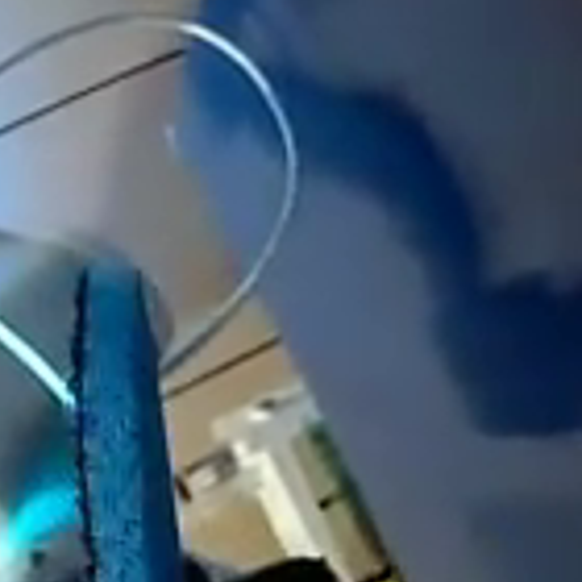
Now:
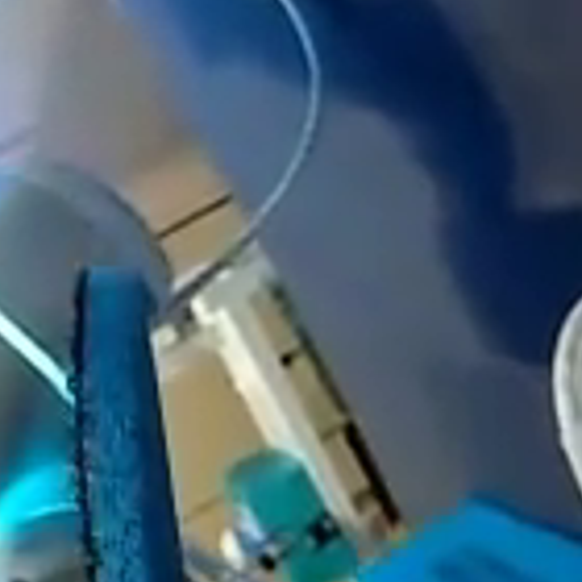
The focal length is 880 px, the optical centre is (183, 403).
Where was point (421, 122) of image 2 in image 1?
[467, 260]
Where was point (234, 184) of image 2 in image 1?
[282, 326]
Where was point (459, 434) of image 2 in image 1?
[497, 568]
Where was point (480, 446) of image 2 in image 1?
[517, 580]
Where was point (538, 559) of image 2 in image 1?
out of view
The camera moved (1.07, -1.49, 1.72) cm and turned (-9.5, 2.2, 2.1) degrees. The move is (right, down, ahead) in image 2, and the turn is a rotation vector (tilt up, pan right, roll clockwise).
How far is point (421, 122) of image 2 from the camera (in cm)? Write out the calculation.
Same point in image 1: (467, 260)
Lens distortion: too large to triangulate
Depth by eye ≈ 50.4 cm
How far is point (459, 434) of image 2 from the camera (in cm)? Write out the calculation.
Same point in image 1: (497, 568)
Lens distortion: too large to triangulate
Depth by eye ≈ 73.6 cm
